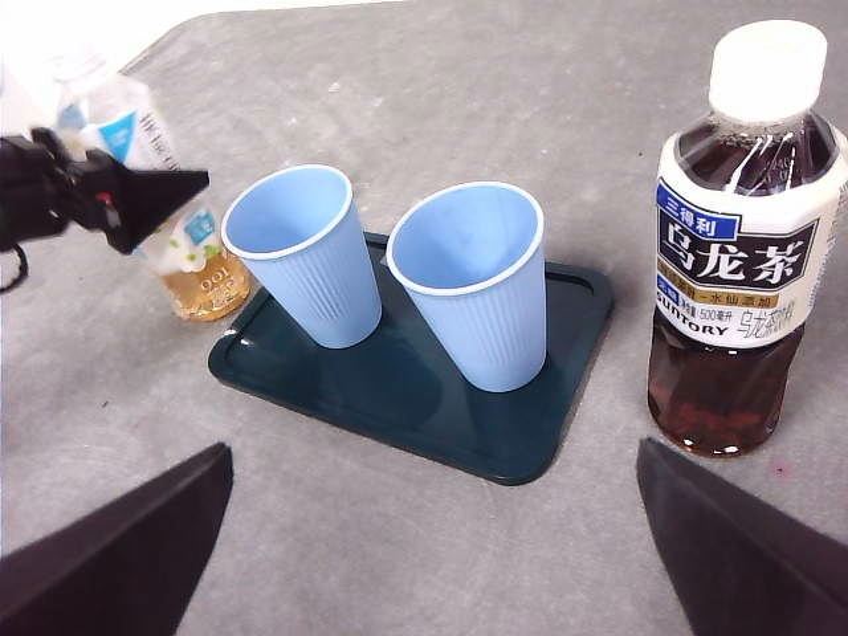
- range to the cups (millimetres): 339
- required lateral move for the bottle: left
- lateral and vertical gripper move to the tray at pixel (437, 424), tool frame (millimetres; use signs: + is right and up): 1, -118
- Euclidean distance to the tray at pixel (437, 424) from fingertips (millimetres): 238
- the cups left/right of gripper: left
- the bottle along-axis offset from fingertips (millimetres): 321
